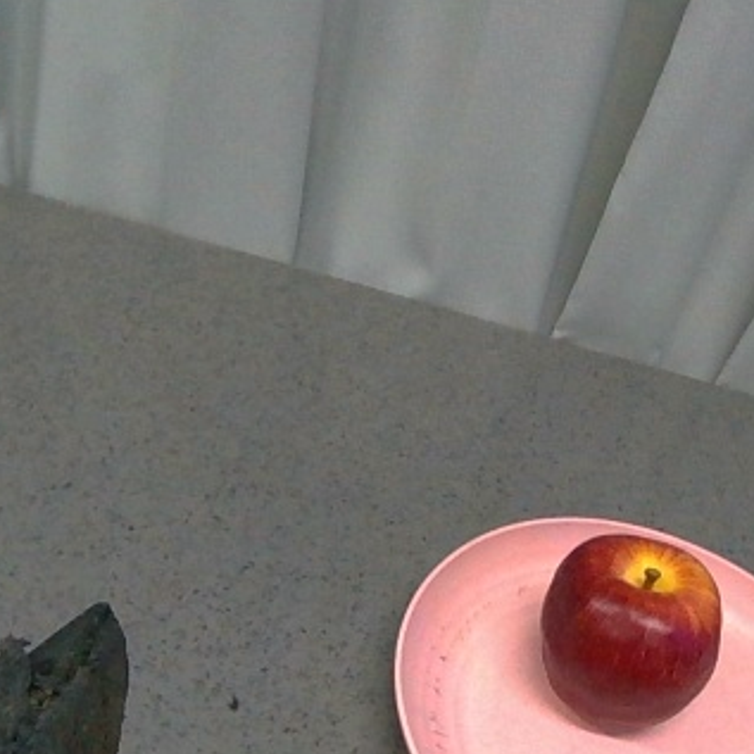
### Pushed sideways the long way to the frame's border, which border does the apple hit, right or left?
left

### A puck slides from the apple horizontally toward the right border of the image. Will it go over the image's central vertical line?
no

